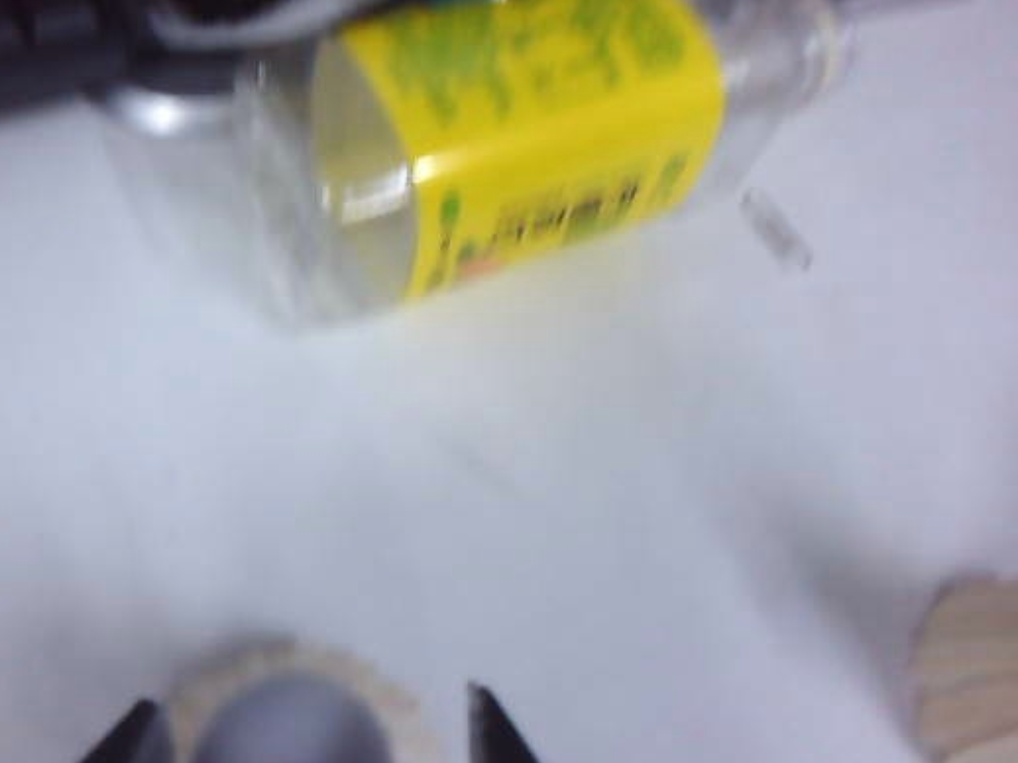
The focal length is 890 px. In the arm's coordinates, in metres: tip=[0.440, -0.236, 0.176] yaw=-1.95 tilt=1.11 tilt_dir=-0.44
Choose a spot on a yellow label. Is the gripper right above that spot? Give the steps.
Yellow label: pixel (557, 113)
Where the gripper would land: below the image
Offset right in the image ~ 0.044 m
Offset up in the image ~ 0.135 m
Image right, in the arm's axes = (cos(yaw), sin(yaw)) = (cos(-1.95), sin(-1.95)) = (-0.370, -0.929)
Image up, in the arm's axes = (-sin(yaw), cos(yaw)) = (0.929, -0.370)
Move = offset right * image right + offset up * image up = 0.044 * (-0.370, -0.929) + 0.135 * (0.929, -0.370) = (0.109, -0.091) m
Goal = tip + move = (0.440, -0.236) + (0.109, -0.091) = (0.549, -0.327) m
Distance to move = sqrt(0.109**2 + (-0.091)**2) = 0.142 m
Lined up (within 0.02 m)? 0.142 >= 0.02, so no
